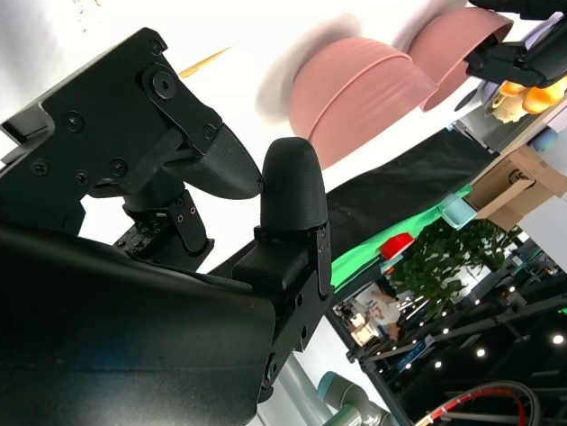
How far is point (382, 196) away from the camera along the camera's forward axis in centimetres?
97.1

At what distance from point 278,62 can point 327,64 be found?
0.038 metres

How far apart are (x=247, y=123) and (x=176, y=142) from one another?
0.238 meters

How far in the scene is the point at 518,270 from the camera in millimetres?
5043

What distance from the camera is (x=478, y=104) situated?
0.843 meters

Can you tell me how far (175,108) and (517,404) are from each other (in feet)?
15.753

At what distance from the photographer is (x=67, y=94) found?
0.069m

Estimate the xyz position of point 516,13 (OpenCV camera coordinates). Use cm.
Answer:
(22.2, -19.1, 33.4)

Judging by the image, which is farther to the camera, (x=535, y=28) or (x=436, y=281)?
(x=436, y=281)

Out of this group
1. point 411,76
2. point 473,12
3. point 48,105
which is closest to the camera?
point 48,105

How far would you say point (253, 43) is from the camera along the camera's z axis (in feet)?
0.804

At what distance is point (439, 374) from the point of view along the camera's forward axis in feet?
15.898

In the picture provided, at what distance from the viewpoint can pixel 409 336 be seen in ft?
16.778

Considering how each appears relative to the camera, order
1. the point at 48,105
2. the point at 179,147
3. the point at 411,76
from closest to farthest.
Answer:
the point at 48,105, the point at 179,147, the point at 411,76

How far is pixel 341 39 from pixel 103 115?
0.283 m

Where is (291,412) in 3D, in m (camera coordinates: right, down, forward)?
(0.037, 0.966, 1.703)

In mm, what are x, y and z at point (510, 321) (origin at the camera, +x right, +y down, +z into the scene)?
(3062, 1469, 4703)

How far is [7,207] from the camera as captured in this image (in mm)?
62

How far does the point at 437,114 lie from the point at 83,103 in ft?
2.398

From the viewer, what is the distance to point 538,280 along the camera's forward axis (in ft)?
16.284

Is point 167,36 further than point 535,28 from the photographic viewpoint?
No

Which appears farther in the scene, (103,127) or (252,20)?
(252,20)

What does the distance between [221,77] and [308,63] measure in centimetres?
8.1
